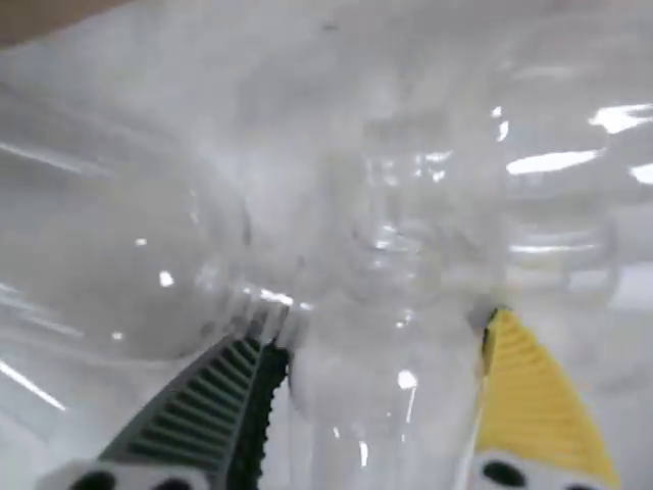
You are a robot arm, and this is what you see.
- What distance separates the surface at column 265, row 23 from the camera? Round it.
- 4 in, roughly.
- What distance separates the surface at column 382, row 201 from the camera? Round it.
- 5 in, roughly.
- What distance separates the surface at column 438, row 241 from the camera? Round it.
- 5 in, roughly.
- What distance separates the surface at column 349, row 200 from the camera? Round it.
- 5 in, roughly.
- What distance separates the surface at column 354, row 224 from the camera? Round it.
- 5 in, roughly.
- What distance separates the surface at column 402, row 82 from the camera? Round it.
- 4 in, roughly.
